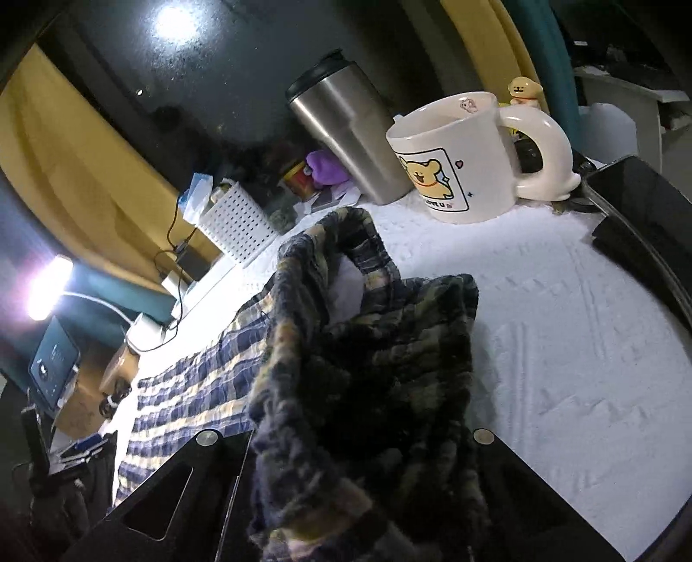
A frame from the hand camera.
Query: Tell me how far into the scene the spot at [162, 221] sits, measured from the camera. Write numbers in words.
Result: forty-one centimetres
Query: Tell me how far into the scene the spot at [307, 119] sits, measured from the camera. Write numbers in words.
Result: twenty-two centimetres
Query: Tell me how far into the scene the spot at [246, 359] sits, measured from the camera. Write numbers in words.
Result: twenty-one centimetres
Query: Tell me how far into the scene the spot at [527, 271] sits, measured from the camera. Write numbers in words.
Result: thirteen centimetres
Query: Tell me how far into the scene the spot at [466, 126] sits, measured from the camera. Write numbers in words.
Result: twelve centimetres
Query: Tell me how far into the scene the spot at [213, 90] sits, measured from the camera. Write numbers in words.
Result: thirty-four centimetres
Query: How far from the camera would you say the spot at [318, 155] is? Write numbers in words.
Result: thirty-three centimetres
